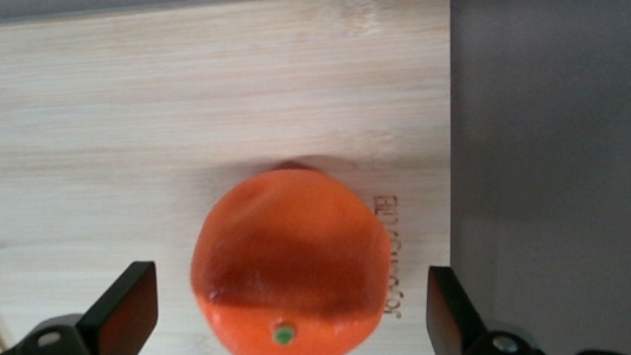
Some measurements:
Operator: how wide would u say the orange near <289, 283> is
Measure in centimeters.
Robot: For the orange near <289, 283>, the width is 7.0 centimeters.
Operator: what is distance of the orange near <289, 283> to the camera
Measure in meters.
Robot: The orange near <289, 283> has a depth from the camera of 0.147 meters.
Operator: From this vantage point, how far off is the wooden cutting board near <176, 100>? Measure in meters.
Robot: Relative to the camera, the wooden cutting board near <176, 100> sits at a depth of 0.188 meters.
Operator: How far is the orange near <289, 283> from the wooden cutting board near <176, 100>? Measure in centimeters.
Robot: The direct distance between the orange near <289, 283> and the wooden cutting board near <176, 100> works out to 8.8 centimeters.
